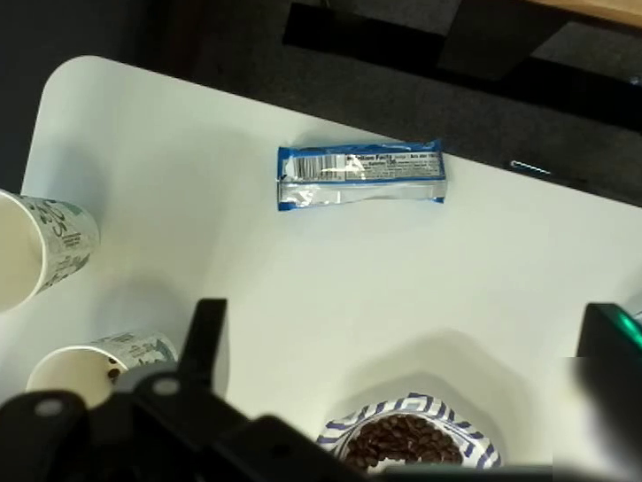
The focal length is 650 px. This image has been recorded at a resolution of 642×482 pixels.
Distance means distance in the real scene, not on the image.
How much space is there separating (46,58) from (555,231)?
1.898 ft

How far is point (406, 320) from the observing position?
523 millimetres

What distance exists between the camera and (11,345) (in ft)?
1.848

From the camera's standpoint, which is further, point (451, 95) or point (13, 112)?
point (451, 95)

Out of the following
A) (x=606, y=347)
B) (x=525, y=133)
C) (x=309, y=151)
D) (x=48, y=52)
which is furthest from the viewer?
(x=525, y=133)

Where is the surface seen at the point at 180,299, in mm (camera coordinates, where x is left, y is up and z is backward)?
(119, -50, -541)

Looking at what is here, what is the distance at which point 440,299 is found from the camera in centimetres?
51.8

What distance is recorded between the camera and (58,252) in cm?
45.5

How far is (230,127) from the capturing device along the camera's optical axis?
52.3cm

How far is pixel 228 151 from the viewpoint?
20.64 inches

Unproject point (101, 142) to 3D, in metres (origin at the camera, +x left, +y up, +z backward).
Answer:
(0.184, 0.083, -0.535)

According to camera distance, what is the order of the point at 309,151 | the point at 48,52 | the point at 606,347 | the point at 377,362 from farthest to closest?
the point at 48,52, the point at 377,362, the point at 309,151, the point at 606,347

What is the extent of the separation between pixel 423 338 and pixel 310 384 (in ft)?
0.329

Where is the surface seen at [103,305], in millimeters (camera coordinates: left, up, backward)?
(188, -56, -550)

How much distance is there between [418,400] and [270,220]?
0.595ft

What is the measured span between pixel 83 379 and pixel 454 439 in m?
0.295

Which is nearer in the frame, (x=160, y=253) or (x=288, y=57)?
(x=160, y=253)

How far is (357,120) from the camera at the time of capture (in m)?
1.226

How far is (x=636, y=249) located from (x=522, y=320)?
0.318 ft

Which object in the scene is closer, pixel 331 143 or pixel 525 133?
pixel 331 143

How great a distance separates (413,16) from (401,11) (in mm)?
24

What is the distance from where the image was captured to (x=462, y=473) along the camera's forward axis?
0.318 feet

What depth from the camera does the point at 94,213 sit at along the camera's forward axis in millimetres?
542
